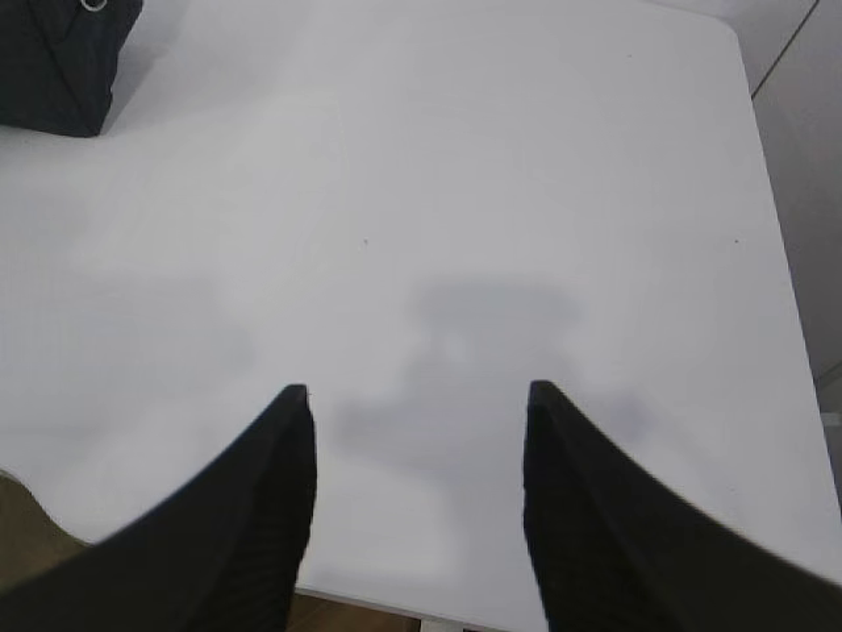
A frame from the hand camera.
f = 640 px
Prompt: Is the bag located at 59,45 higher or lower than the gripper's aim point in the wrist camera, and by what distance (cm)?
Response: 4.7 up

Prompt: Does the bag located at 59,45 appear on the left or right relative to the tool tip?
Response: left

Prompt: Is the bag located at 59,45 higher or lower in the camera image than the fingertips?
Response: higher

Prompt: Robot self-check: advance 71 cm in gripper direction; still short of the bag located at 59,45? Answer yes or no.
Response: no

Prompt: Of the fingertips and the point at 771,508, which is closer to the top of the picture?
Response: the fingertips

